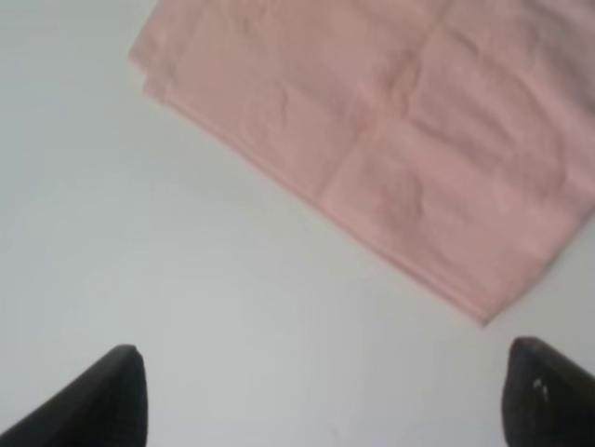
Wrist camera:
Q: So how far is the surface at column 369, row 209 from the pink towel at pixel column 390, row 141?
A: I get 3.9 cm.
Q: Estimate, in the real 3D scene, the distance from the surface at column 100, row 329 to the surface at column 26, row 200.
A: Roughly 9.4 cm in a straight line.
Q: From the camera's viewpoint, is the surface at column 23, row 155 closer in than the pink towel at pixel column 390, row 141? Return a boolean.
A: false
